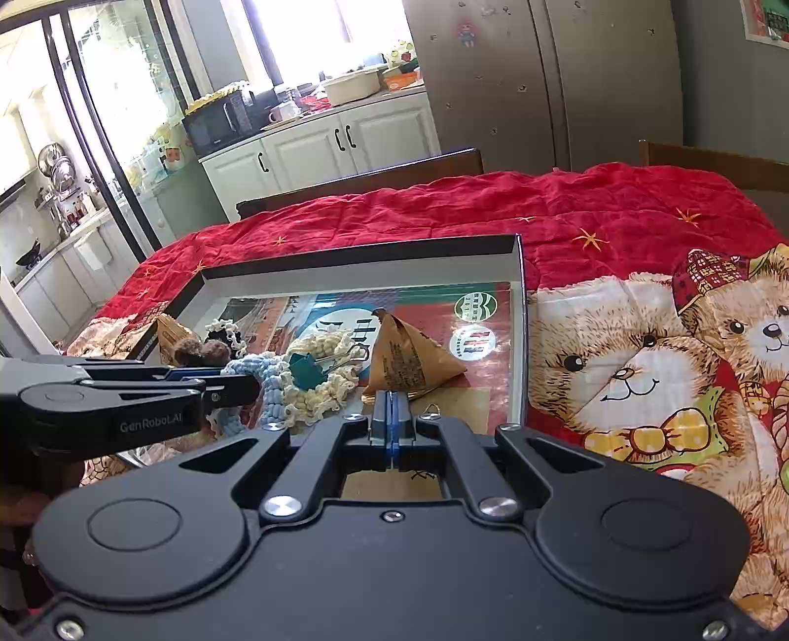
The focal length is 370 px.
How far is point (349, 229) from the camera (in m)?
0.409
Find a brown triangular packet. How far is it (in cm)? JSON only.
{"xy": [409, 361], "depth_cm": 18.8}
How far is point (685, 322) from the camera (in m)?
0.184
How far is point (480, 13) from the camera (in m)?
0.821
